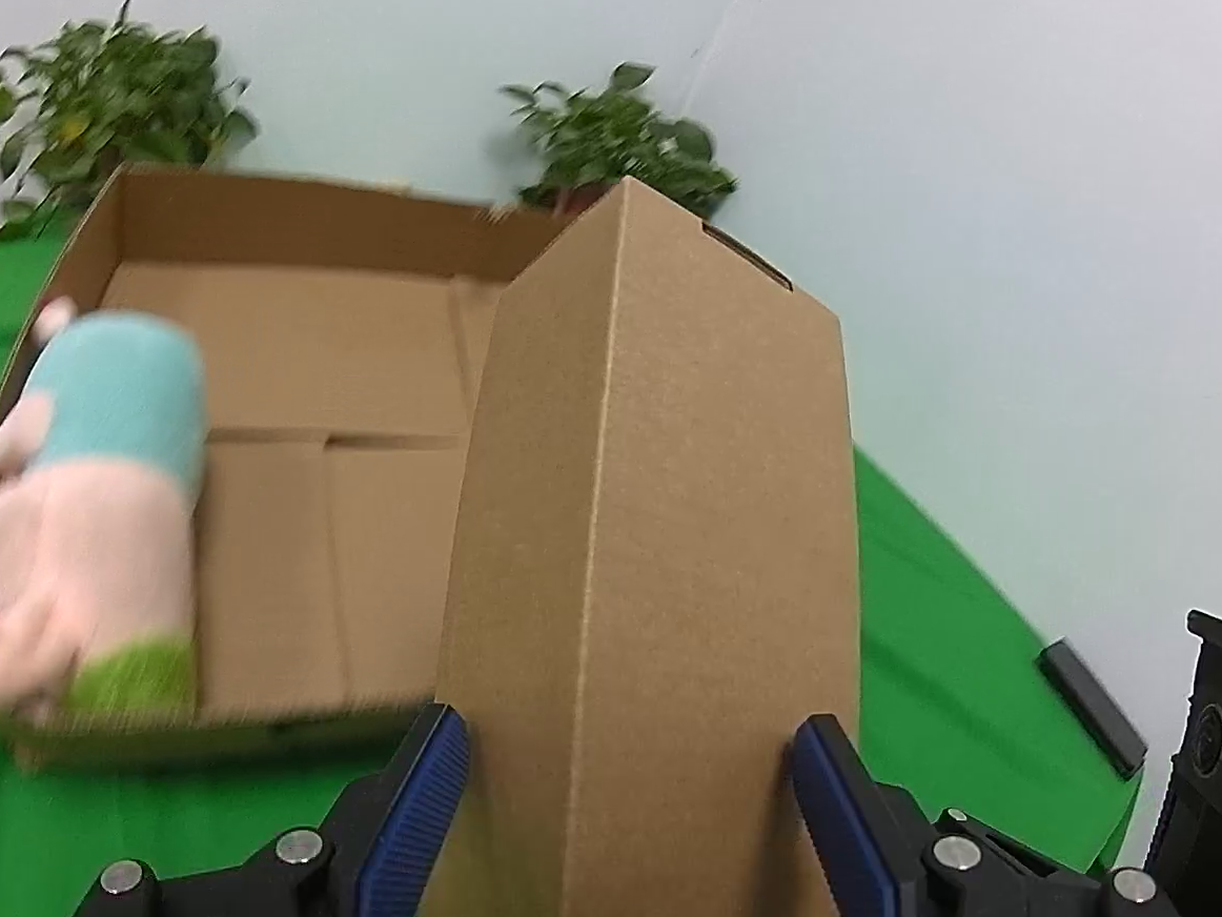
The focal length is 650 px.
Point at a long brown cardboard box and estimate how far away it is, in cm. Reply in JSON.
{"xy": [654, 584], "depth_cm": 11.0}
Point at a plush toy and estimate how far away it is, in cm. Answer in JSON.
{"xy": [81, 598], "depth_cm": 16.9}
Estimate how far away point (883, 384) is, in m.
0.846
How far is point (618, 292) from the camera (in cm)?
12.1
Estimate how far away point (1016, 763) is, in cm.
46.0
